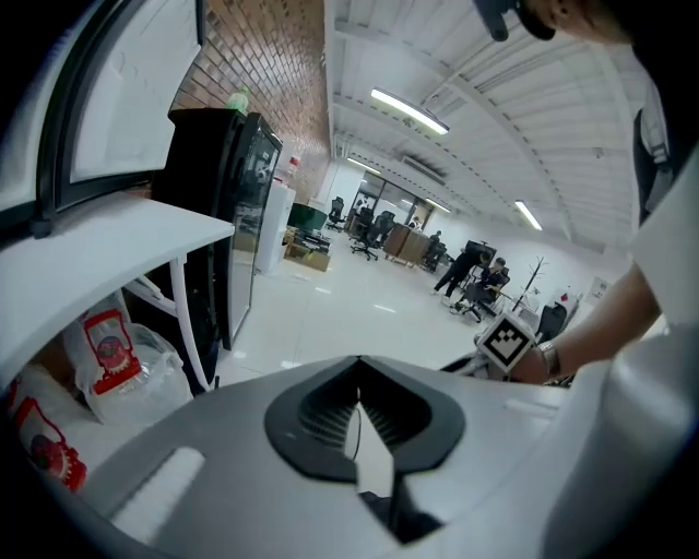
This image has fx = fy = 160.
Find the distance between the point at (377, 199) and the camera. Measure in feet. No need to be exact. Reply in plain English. 15 ft from the camera.
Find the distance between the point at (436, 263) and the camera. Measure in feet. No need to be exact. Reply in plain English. 15 ft from the camera.
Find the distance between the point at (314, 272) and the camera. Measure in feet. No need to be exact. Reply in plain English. 7 ft from the camera.
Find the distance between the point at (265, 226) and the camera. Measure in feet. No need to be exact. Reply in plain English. 4 ft from the camera.
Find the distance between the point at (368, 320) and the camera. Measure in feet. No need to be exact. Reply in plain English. 5 ft from the camera.
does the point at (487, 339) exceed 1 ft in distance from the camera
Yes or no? no
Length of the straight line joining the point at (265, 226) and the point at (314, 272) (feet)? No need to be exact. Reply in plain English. Looks like 3 ft.
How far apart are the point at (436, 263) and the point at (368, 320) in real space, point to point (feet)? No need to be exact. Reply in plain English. Straight line: 13 ft.
